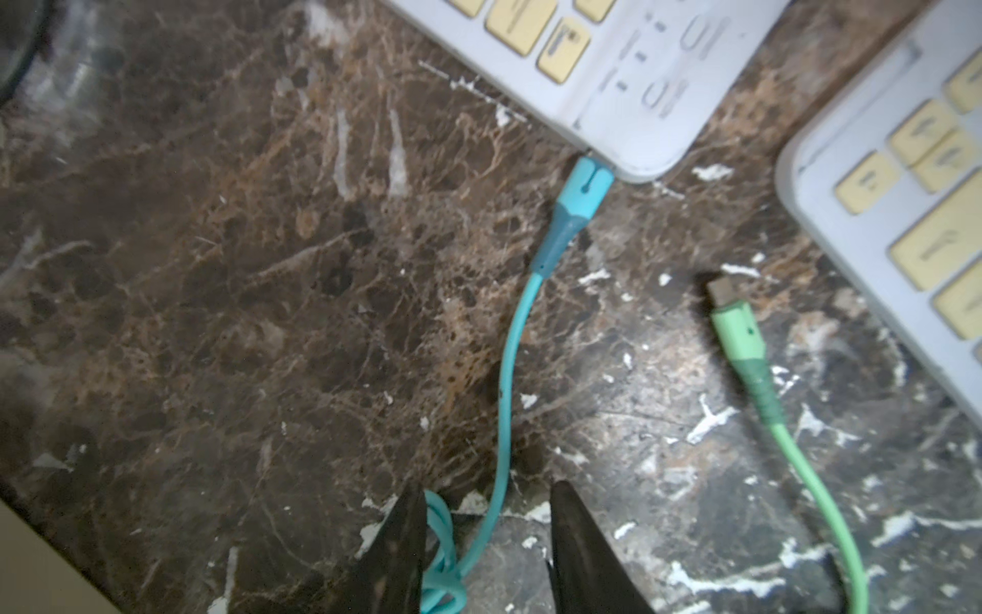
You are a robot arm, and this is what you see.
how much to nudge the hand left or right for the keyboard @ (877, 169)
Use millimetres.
101 mm to the right
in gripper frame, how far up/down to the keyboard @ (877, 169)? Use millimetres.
78 mm up
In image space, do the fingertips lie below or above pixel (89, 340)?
below
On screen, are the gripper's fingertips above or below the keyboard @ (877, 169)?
below
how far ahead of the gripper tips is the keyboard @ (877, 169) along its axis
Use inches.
1.2 in
